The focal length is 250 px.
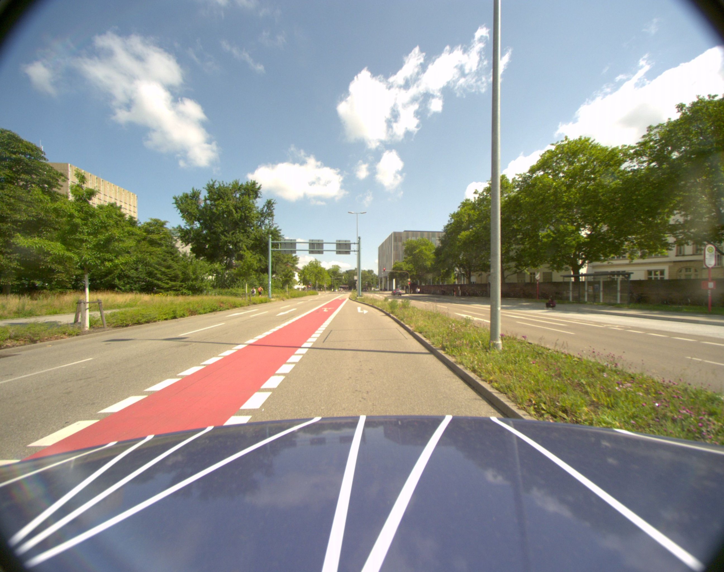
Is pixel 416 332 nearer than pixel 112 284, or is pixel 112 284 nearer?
pixel 416 332

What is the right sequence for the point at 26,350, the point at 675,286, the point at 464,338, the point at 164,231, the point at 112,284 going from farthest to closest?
the point at 164,231 > the point at 112,284 > the point at 675,286 > the point at 26,350 > the point at 464,338

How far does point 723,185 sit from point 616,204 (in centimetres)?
732

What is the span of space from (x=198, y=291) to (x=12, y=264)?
47.3ft

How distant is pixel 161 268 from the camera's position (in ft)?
93.3

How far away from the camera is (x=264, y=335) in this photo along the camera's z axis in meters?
9.39

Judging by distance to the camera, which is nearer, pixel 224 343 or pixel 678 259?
pixel 224 343

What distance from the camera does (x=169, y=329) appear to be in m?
11.5

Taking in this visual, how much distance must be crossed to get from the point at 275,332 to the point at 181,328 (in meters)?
5.09

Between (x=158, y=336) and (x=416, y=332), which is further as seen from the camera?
(x=158, y=336)

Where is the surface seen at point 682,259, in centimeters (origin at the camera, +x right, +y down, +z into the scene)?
(5205, -481, 4145)

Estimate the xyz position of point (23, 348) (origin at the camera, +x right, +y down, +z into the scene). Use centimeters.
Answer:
(-1010, 177, 755)

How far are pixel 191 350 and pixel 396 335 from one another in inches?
247

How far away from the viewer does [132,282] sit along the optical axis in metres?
27.6

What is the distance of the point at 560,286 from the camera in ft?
100

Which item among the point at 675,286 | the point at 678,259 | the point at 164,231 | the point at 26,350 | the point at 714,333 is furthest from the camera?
the point at 678,259

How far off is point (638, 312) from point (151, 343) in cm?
2445

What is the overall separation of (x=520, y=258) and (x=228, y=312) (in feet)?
144

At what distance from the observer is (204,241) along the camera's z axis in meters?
35.5

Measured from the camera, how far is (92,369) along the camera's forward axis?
5814 mm

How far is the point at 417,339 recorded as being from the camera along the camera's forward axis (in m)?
7.53

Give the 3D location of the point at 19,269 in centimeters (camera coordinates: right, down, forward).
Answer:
(-2056, -114, 1521)

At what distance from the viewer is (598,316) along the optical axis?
15407 millimetres
